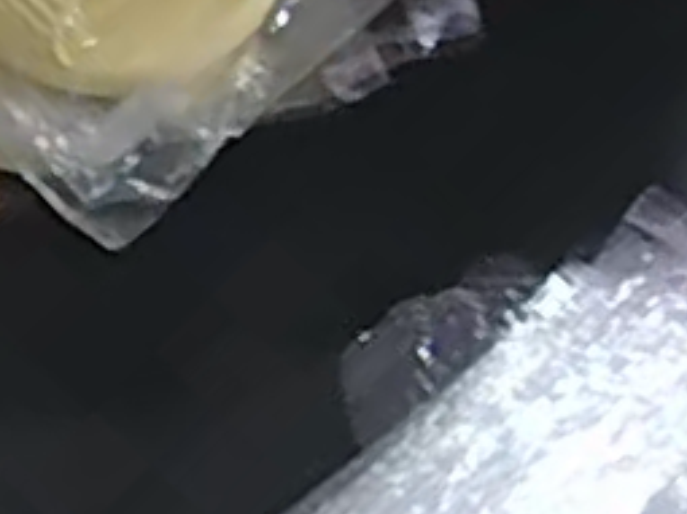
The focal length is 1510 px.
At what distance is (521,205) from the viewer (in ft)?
2.46

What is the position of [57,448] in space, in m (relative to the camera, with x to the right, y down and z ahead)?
(-0.109, 0.073, 0.594)

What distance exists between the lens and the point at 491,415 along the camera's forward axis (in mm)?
481

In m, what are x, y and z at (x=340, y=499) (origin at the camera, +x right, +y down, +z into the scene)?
(-0.001, 0.079, 0.498)

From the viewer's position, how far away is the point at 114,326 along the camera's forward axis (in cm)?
59.9

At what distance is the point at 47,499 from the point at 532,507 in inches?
8.45

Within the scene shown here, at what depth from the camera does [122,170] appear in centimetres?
53.7

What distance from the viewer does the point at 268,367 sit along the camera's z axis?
0.62 metres

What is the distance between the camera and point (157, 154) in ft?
1.76

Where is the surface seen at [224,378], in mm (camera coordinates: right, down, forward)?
(-47, 48, 608)

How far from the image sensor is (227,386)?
1.994 feet

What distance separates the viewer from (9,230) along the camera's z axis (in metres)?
0.59

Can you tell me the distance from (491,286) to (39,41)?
19.1 centimetres

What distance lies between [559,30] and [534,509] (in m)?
0.29

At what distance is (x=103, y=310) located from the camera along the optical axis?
1.966 feet

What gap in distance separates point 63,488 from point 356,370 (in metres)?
0.14
